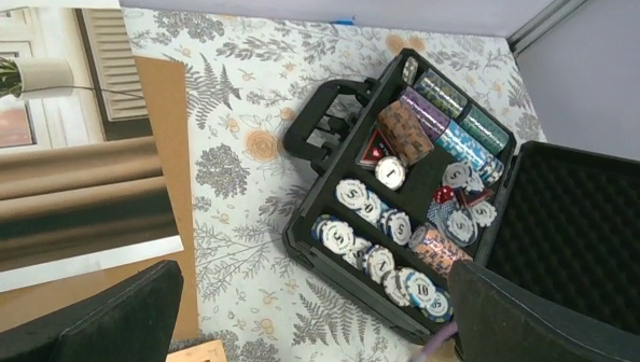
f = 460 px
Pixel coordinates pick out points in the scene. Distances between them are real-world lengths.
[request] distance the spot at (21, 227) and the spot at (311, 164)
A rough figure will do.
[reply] 0.28 meters.
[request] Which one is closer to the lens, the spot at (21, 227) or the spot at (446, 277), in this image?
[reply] The spot at (21, 227).
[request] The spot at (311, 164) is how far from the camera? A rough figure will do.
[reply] 0.51 meters.
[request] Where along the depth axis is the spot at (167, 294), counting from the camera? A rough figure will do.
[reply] 0.13 meters.
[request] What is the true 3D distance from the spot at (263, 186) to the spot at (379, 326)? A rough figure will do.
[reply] 0.20 meters.
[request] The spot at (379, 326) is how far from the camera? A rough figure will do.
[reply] 0.51 meters.
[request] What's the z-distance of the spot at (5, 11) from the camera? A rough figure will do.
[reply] 0.47 meters.
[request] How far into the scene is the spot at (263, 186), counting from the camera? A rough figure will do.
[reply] 0.52 meters.
